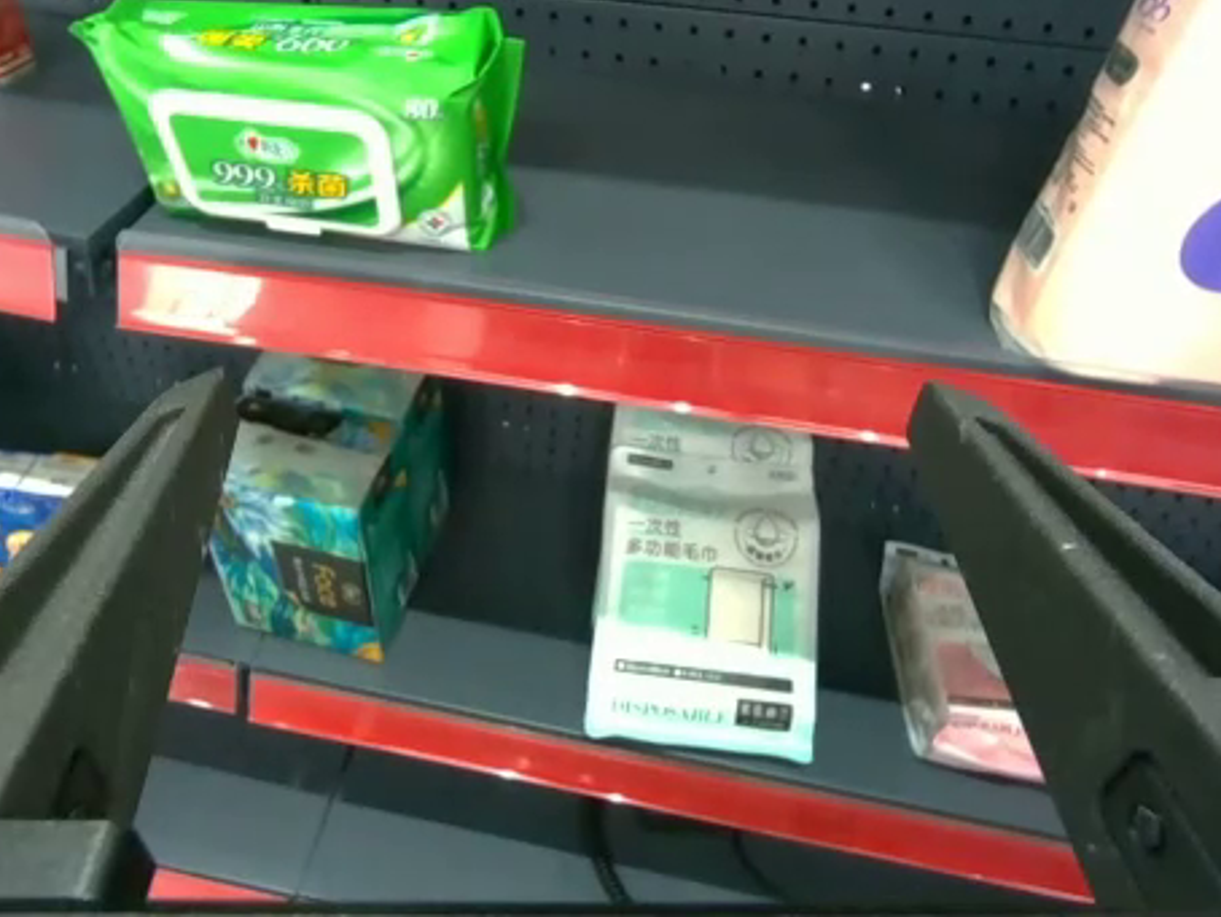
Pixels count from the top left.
how long the green packet at (x=318, y=114) in real life
A. 26 cm B. 17 cm
Answer: B
width of the green packet at (x=318, y=114)?
A. 6 cm B. 10 cm C. 16 cm D. 4 cm
Answer: B
Please give distance of the green packet at (x=318, y=114) from the grey shelf board at (x=9, y=162).
A. 37 cm B. 21 cm C. 7 cm D. 12 cm
Answer: B
Tell which is farther away: the pale pink pack at (x=1192, y=259) or the grey shelf board at (x=9, y=162).
A. the grey shelf board B. the pale pink pack
Answer: A
